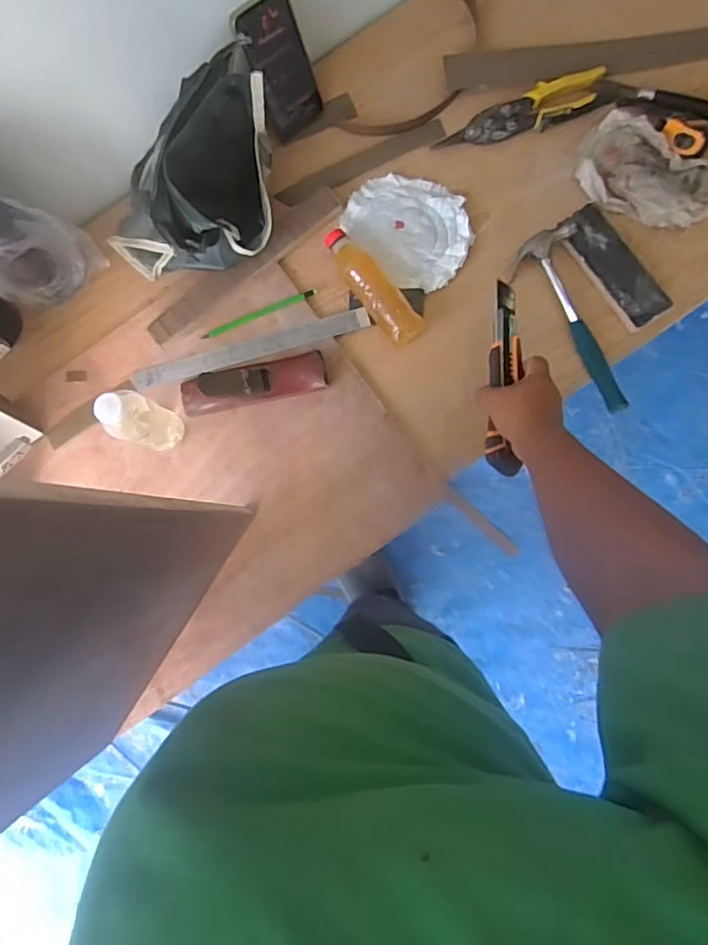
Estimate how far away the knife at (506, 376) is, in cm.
67.6
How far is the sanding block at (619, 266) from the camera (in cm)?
74.1
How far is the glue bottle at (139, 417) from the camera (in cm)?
68.6
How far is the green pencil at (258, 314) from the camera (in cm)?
79.4
